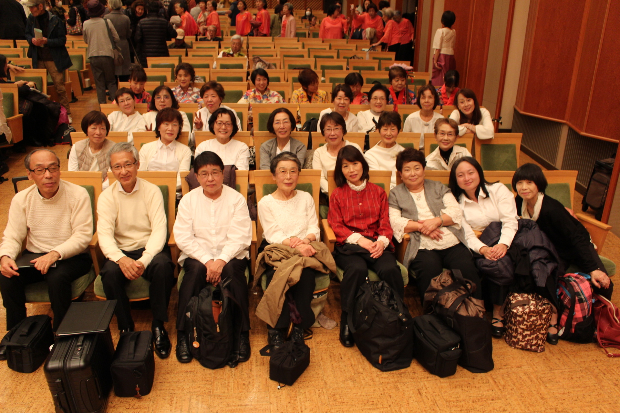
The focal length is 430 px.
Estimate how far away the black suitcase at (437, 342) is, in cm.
216.8
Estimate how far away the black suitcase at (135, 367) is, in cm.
199.2
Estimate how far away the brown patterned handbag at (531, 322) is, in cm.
234.8
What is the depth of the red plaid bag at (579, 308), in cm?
237.5
